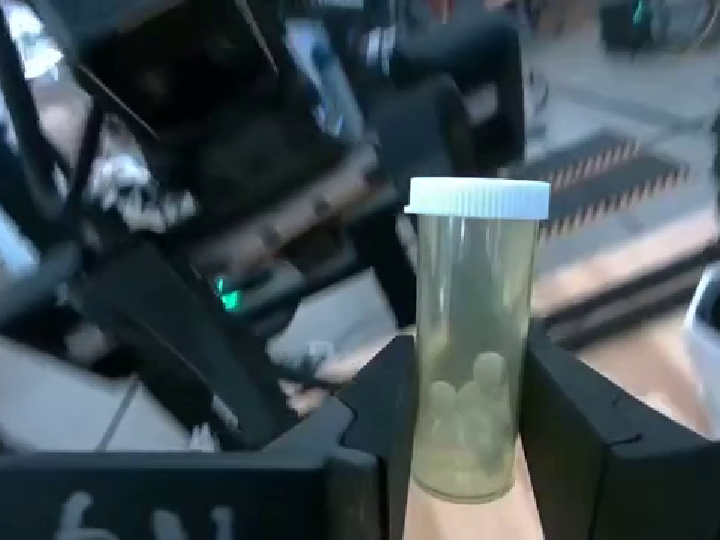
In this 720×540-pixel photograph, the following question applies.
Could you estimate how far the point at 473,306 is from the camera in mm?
92

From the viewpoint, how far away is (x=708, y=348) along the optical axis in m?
0.364

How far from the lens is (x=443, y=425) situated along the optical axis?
0.095 meters

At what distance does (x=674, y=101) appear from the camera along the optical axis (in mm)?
3138

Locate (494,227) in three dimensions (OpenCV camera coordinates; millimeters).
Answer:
(25, -8, 87)

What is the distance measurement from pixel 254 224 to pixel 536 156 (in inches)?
137.02

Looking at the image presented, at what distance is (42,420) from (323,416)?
11.647 ft

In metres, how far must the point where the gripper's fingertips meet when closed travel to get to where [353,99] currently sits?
0.094

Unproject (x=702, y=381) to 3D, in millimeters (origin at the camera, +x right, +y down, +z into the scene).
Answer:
(331, 108, 435)

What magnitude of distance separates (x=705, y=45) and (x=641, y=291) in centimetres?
443.8

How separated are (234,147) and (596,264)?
0.678 m

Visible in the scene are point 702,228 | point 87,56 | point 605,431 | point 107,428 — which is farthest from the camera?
point 107,428

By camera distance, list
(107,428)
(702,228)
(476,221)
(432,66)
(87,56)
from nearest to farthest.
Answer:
(476,221) < (87,56) < (432,66) < (702,228) < (107,428)

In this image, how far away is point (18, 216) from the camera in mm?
463

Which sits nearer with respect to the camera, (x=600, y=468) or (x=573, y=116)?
(x=600, y=468)

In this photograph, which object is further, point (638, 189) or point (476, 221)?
point (638, 189)

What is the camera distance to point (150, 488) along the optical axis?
0.121 feet

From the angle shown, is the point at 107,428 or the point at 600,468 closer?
the point at 600,468

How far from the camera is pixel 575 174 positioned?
2.864 meters

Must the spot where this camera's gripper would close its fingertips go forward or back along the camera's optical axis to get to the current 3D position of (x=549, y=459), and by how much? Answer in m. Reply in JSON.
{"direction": "back", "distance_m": 0.029}

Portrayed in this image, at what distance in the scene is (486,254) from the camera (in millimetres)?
89

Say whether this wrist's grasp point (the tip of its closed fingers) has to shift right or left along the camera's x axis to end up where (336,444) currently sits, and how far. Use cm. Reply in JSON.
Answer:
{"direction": "left", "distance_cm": 2.5}

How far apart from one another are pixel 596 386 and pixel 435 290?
0.110 ft

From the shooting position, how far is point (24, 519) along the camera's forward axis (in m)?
0.039

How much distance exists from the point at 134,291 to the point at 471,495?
10.7 centimetres

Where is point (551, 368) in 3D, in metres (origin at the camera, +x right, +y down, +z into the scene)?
(0.034, 0.017, 0.082)

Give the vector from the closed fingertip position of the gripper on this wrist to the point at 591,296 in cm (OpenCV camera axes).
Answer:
(29.9, 1.7, 53.5)
